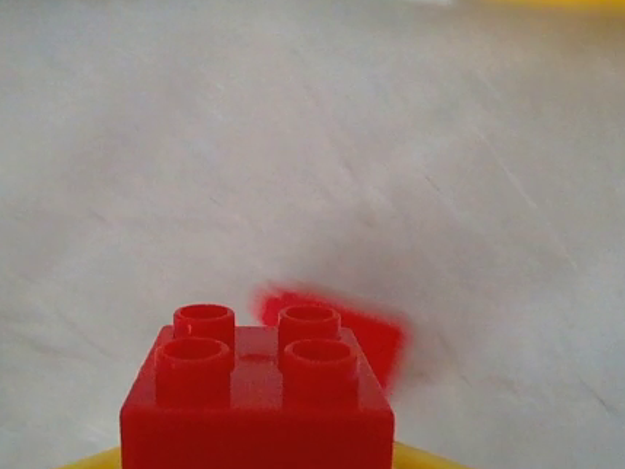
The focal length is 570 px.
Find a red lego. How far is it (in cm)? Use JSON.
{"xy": [258, 443], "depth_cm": 6.4}
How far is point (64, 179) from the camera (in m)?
0.219
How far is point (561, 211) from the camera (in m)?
0.167
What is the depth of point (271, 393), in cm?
6.9
